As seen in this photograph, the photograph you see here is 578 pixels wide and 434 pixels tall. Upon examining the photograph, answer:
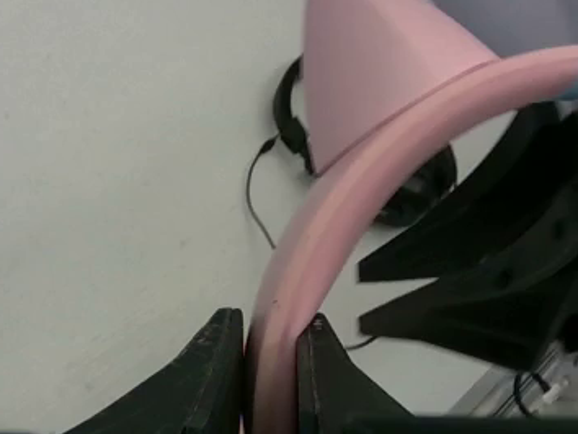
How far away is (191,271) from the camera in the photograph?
552mm

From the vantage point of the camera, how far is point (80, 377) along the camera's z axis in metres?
0.484

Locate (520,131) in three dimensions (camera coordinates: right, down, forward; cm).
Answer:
(8.7, -3.2, 24.1)

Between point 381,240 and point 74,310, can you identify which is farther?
point 381,240

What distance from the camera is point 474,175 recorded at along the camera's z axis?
0.865ft

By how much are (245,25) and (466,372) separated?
422 millimetres

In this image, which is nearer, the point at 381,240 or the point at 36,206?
the point at 36,206

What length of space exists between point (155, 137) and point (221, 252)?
12.3 centimetres

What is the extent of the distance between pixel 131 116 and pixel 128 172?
57 mm

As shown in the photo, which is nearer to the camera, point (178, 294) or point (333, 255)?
point (333, 255)

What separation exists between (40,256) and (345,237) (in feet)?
1.446

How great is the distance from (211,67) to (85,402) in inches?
13.51

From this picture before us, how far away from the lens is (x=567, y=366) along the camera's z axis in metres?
0.624

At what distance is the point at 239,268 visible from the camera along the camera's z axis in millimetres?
570

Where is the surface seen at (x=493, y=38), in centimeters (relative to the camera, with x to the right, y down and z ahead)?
(26.2, -22.8, 82.5)

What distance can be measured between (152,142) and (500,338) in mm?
406

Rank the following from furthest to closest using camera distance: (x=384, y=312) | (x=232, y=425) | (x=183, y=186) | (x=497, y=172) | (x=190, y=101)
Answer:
(x=190, y=101)
(x=183, y=186)
(x=384, y=312)
(x=497, y=172)
(x=232, y=425)

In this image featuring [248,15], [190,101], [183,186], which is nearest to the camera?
[183,186]

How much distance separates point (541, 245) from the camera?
0.213 m

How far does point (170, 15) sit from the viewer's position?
0.654 m

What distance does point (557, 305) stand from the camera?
0.230 meters

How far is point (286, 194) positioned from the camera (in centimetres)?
61.9

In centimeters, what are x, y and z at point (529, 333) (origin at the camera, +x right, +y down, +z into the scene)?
(9.8, 4.8, 25.6)
